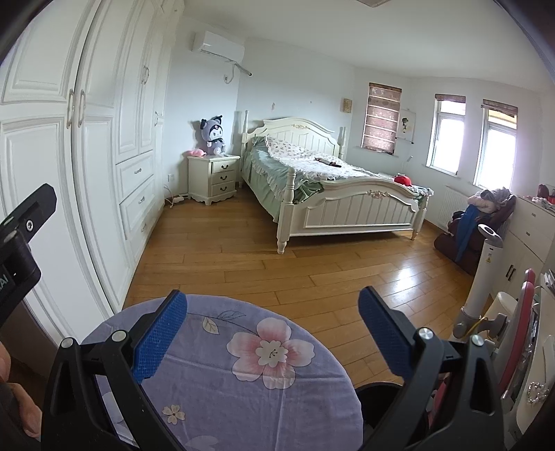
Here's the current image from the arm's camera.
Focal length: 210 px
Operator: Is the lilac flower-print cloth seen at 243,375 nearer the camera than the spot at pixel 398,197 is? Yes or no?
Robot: yes
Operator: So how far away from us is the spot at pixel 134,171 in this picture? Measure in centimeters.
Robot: about 123.4 centimeters
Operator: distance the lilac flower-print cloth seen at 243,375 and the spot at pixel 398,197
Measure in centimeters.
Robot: about 223.7 centimeters
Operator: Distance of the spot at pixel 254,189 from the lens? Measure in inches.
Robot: about 102.1 inches
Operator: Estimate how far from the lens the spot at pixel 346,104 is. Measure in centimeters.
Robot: about 335.5 centimeters
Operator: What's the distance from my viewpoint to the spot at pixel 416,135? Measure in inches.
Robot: about 115.9 inches
